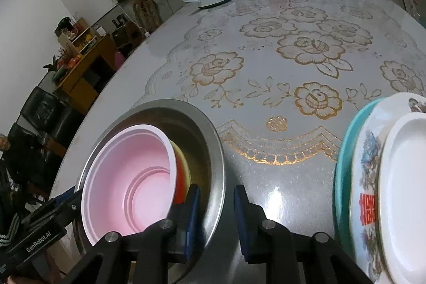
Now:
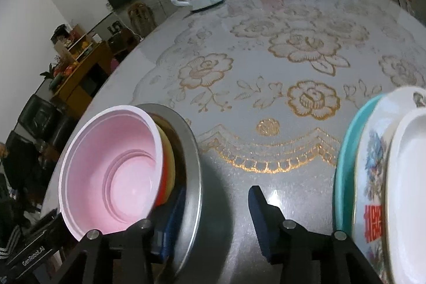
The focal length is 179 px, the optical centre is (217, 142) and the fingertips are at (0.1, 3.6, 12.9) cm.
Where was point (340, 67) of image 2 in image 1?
[344, 71]
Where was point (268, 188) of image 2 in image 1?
[276, 178]
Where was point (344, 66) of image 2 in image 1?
[347, 70]
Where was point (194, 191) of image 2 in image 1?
[218, 179]
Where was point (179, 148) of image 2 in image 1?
[200, 139]
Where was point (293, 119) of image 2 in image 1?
[300, 117]
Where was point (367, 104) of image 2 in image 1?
[366, 107]
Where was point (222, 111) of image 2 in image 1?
[234, 107]
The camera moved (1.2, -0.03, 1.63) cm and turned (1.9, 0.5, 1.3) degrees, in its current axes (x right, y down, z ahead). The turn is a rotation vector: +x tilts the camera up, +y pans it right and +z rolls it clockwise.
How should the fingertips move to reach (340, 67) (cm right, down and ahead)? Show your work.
Match in image 1: (344, 71)
Lens distortion: too large to triangulate
Depth by eye: about 16.5 cm
Right of the camera: about 15.0 cm
Down from the camera: about -9.0 cm
Offset = (right, down, depth) - fingertips = (15.0, -9.0, 16.5) - (0.1, 3.6, 12.9) = (14.9, -12.6, 3.6) cm
Would the fingertips close on that exact spot? no
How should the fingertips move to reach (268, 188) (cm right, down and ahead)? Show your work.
Match in image 1: (276, 178)
Lens distortion: small
Without the rotation = (276, 178) rotated by (-1.9, -0.5, -1.3) degrees = (276, 183)
Shift in x = 276 - 268 = 8 px, too small to triangulate
Depth by eye: about 12.9 cm
Right of the camera: about 3.9 cm
Down from the camera: about 3.5 cm
Offset = (right, down, depth) - fingertips = (3.9, 3.5, 12.9) - (0.1, 3.6, 12.9) = (3.8, -0.1, 0.0) cm
Would the fingertips close on that exact spot? maybe
